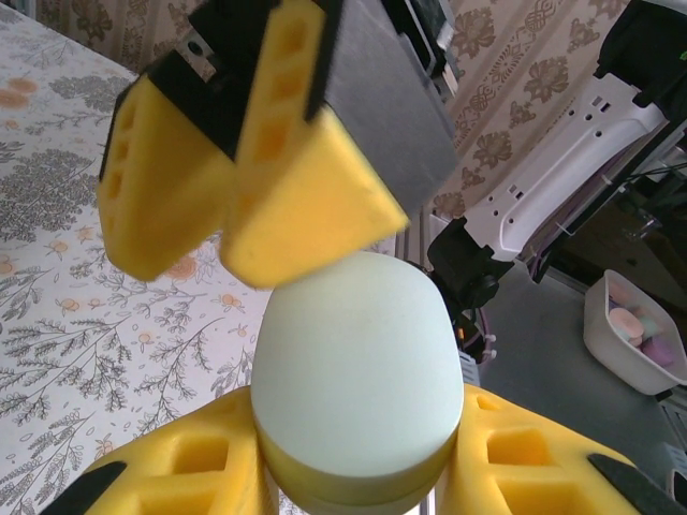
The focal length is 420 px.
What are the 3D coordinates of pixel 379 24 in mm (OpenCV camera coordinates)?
(7, -49, 87)

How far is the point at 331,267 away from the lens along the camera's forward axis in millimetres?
93

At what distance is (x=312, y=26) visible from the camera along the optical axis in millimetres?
85

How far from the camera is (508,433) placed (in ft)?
0.231

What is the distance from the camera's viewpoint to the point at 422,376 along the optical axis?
0.074 meters

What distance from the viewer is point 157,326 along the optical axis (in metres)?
0.380

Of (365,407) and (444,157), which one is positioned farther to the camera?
(444,157)

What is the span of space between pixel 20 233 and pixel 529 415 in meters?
0.457

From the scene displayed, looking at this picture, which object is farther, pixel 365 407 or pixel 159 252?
pixel 159 252

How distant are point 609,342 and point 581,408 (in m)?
0.145

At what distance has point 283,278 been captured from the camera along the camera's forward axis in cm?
9.3

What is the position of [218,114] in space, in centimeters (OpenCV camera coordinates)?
(-4.8, -5.4, 15.6)

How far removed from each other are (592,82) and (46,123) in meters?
0.599

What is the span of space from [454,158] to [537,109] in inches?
26.41

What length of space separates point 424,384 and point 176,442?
0.043 m

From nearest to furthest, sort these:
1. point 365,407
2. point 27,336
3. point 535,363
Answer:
point 365,407, point 27,336, point 535,363

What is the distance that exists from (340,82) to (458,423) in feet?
0.214

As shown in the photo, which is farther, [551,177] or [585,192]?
[585,192]

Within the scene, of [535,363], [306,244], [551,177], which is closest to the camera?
[306,244]

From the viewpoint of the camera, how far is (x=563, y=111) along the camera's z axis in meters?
0.677

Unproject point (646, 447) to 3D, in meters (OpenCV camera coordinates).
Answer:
(0.427, 0.271, 0.590)

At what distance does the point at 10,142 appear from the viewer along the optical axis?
0.451m

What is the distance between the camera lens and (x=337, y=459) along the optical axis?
6.5 centimetres
